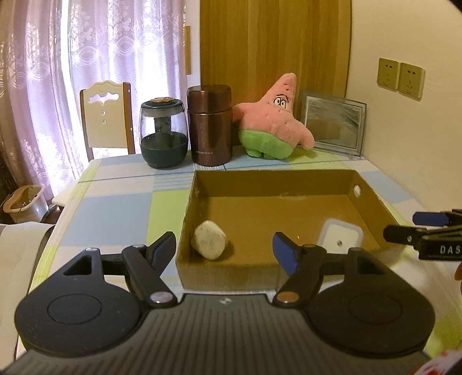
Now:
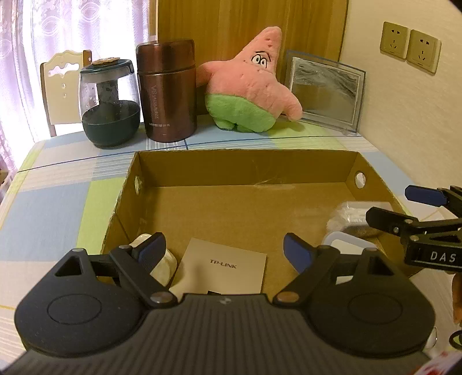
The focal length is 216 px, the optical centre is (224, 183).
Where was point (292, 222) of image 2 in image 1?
[305, 221]
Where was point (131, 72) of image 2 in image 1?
[183, 110]
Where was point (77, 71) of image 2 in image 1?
[117, 101]
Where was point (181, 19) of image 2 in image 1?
[218, 68]
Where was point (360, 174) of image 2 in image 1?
[357, 187]
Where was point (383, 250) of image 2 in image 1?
[375, 241]
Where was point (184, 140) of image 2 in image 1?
[223, 165]
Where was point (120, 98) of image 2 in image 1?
[172, 130]
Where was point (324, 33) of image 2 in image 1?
[331, 73]
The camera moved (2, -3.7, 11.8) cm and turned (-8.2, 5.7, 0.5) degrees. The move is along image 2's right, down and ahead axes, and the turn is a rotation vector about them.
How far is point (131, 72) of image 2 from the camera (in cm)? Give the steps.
Match in image 1: (183, 110)
Lens distortion: too large to triangulate
Depth ≈ 32.9 cm
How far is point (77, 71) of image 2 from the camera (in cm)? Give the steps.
Match in image 1: (117, 101)
Lens distortion: too large to triangulate
Depth ≈ 72.7 cm
